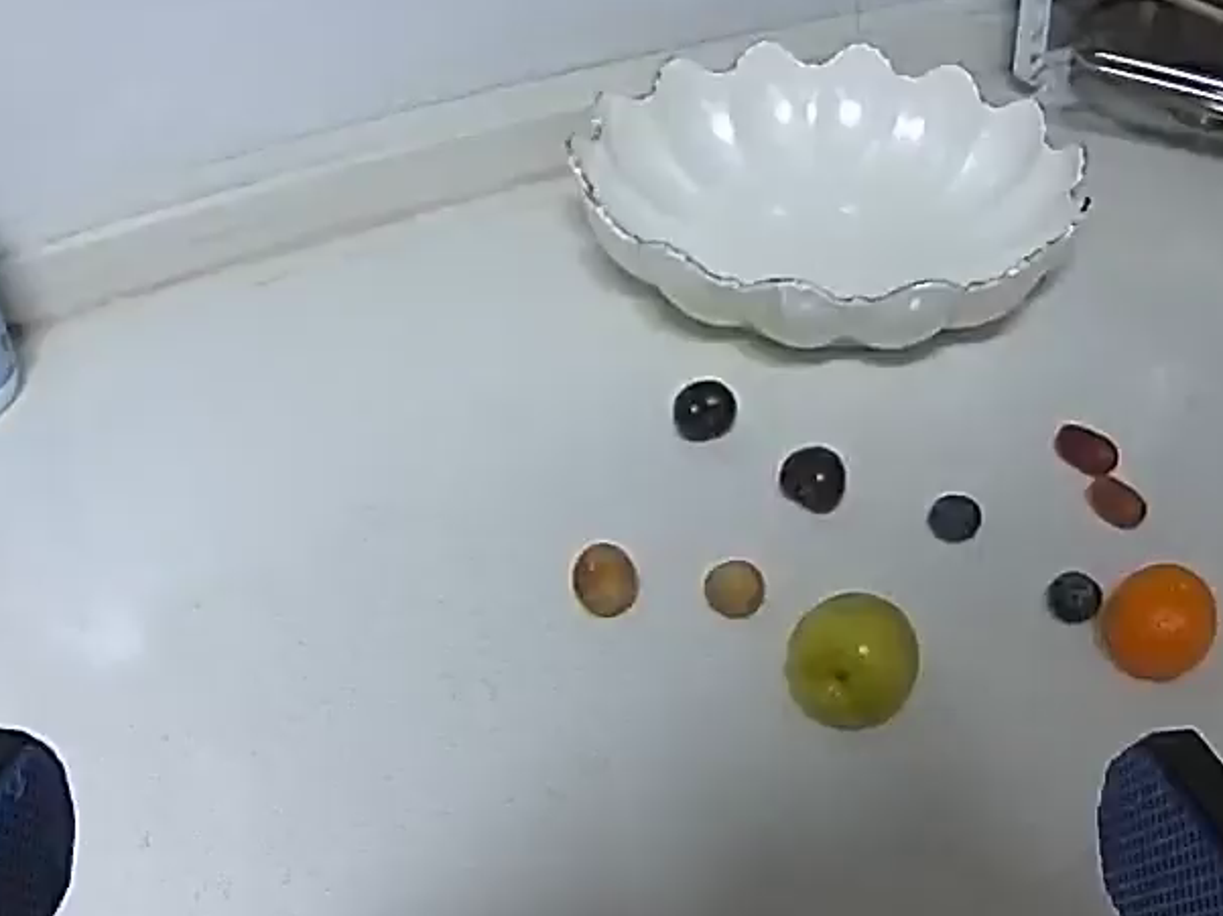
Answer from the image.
The estimated width of the green apple is 1.9 inches.
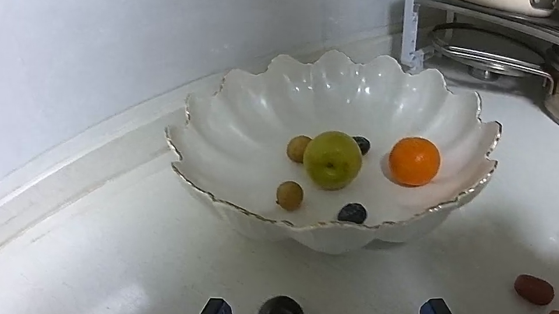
The estimated width of the green fruit at [330, 157] is 1.8 inches.
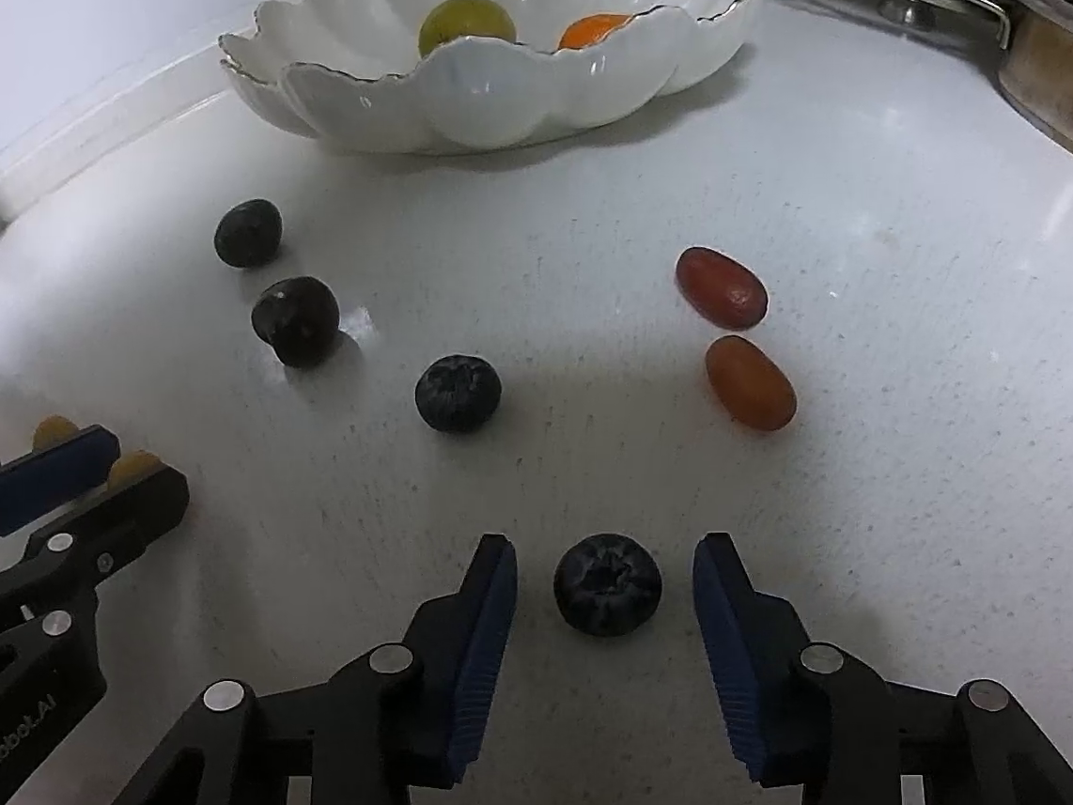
The estimated width of the dark blueberry at [608, 584] is 0.9 inches.
